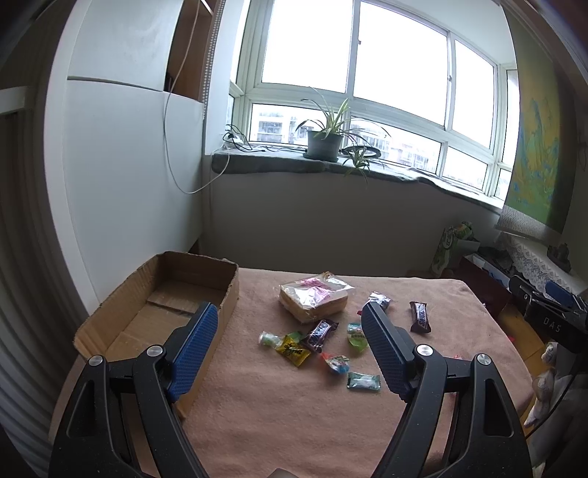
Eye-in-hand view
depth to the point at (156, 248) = 518 millimetres
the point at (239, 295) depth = 398 millimetres
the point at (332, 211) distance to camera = 868 millimetres
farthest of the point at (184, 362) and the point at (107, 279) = the point at (107, 279)
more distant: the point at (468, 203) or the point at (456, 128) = the point at (456, 128)
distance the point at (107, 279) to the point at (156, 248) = 213 millimetres
